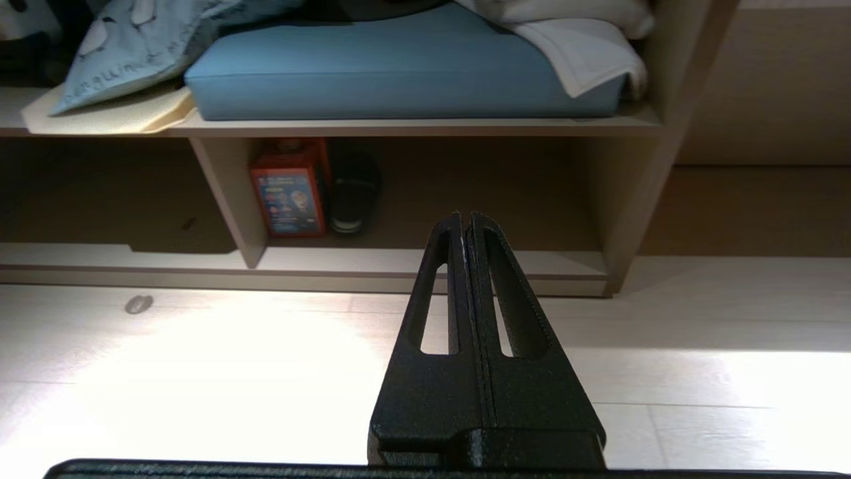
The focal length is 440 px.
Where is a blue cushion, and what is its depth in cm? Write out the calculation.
Pixel: (429, 64)
Edges: (196, 62), (546, 59)
Size in the image = sqrt((546 - 196)^2 + (62 - 59)^2) = 350 px
True size ≈ 57.0 cm
Depth = focal length * true size / size in the image = 440 * 57.0 / 350 = 71.7 cm
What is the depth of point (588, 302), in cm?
95.4
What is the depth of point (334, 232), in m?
1.03
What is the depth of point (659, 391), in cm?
80.6
